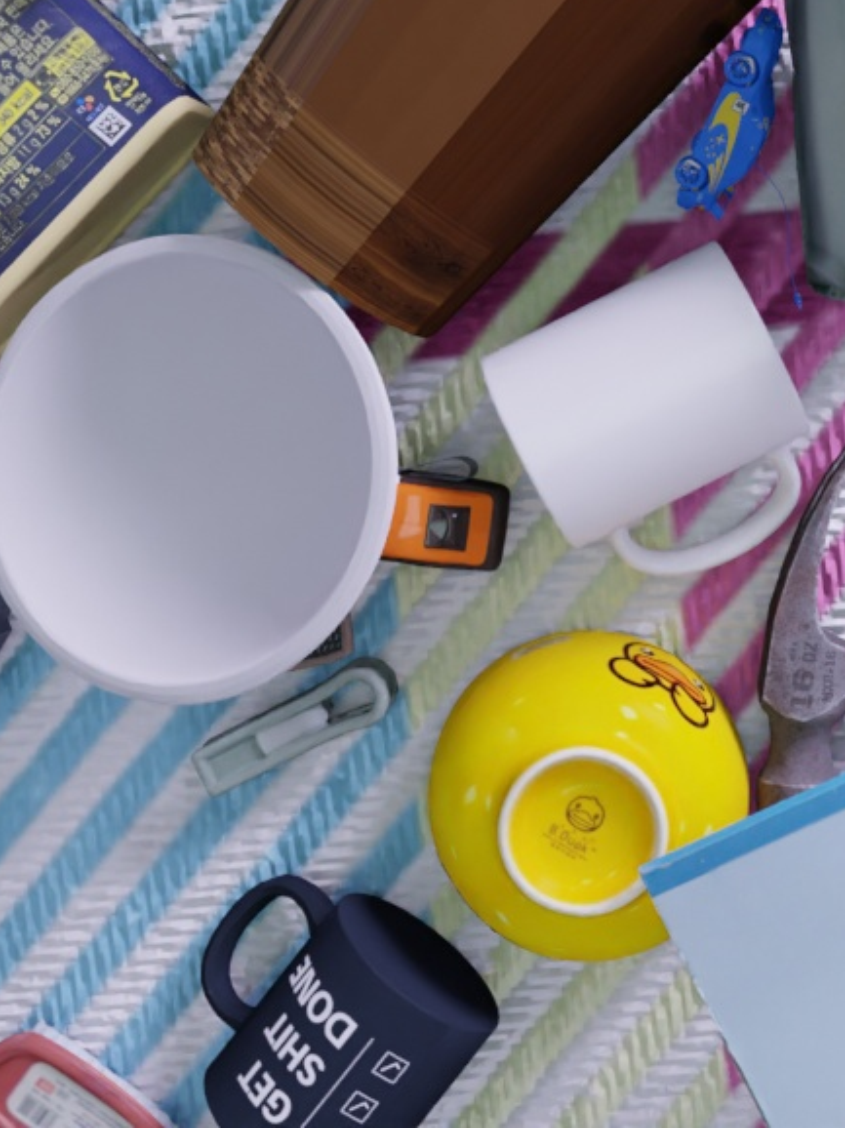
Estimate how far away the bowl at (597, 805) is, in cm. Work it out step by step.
Opposite edges: (587, 629), (587, 961)
True size ≈ 11.6 cm
Size in pixels = 961 - 629 = 332 px
Focal length ≈ 1790 px
Distance from the camera = focal length · true size / size in pixels = 1790 · 11.6 / 332 = 62.5 cm
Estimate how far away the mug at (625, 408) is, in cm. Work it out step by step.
Opposite edges: (599, 298), (732, 560)
True size ≈ 10.3 cm
Size in pixels = √((732 - 599)² + (560 - 298)²) = 294 px
Distance from the camera = focal length · true size / size in pixels = 1790 · 10.3 / 294 = 62.7 cm
